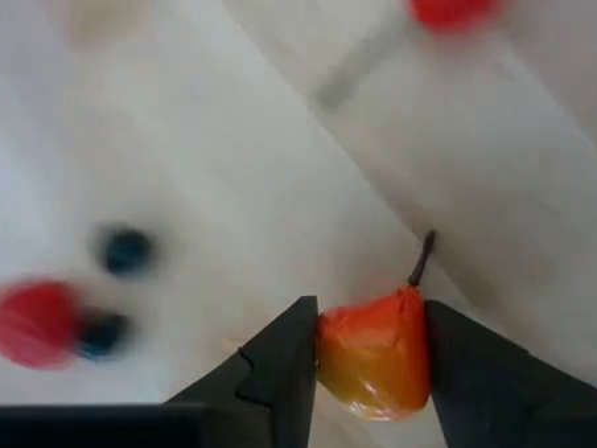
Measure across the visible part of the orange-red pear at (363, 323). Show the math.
Actual size ≈ 2.4 cm
Edge pixels: (319, 322), (426, 326)
Size in pixels = √((426 - 319)² + (326 - 322)²) = 107 px
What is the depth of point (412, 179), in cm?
10.8
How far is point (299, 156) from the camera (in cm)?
11.4
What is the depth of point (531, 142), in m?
0.102
